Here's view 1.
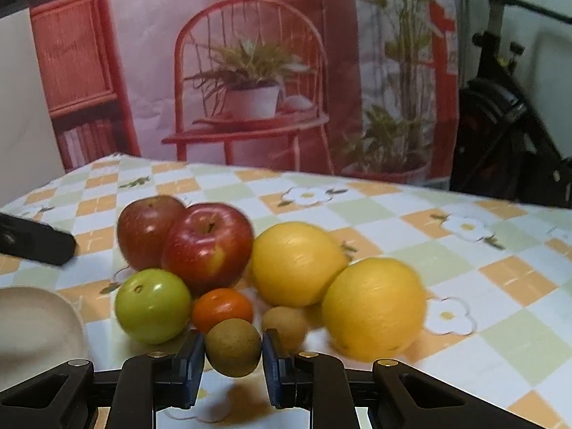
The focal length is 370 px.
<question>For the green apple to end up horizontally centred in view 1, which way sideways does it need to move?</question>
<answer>right</answer>
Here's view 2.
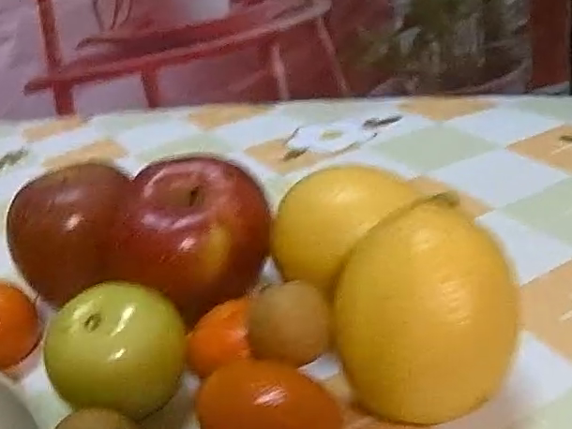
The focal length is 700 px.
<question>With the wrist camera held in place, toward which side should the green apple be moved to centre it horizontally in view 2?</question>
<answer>right</answer>
